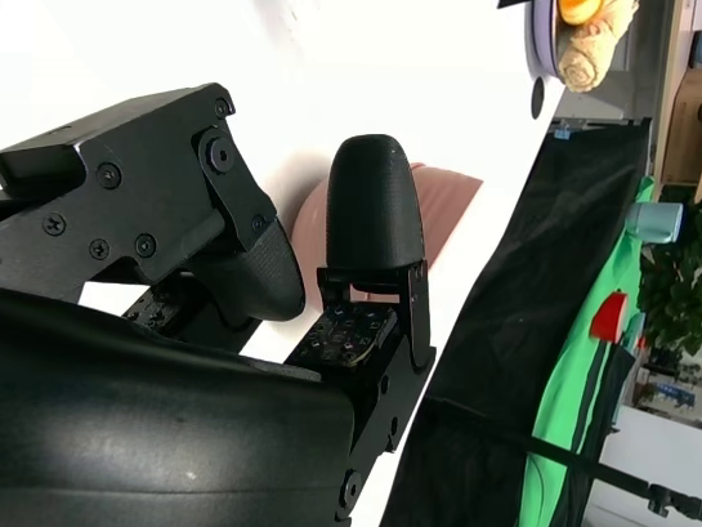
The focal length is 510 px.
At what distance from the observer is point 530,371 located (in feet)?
2.919

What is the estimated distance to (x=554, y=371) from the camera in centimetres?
84.6

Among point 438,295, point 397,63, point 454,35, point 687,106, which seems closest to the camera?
point 397,63

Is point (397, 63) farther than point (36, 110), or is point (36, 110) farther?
point (397, 63)

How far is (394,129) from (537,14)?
315mm

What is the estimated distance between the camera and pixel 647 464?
5.156 ft

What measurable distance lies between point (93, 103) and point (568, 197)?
2.977 ft

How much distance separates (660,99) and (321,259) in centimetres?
178.1

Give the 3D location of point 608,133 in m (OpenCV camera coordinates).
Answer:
(0.518, -0.262, 1.012)

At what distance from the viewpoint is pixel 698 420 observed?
4891 mm

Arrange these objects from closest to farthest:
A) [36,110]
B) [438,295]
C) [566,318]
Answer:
[36,110] → [438,295] → [566,318]

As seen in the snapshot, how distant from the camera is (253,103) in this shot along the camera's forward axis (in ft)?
0.972

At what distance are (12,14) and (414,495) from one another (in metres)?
0.947

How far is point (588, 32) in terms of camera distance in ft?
2.108

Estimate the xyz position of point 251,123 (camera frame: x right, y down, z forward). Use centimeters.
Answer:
(-5.7, -8.1, 29.8)

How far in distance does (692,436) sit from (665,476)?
0.160m

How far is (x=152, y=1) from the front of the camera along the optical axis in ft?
0.767

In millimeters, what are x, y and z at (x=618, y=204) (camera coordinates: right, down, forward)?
(507, -112, 948)

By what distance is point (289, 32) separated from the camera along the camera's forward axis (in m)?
0.308

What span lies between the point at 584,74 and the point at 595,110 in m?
1.328

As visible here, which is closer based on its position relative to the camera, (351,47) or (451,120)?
(351,47)

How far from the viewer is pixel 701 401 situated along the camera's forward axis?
4904mm

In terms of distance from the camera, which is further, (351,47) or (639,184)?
(639,184)
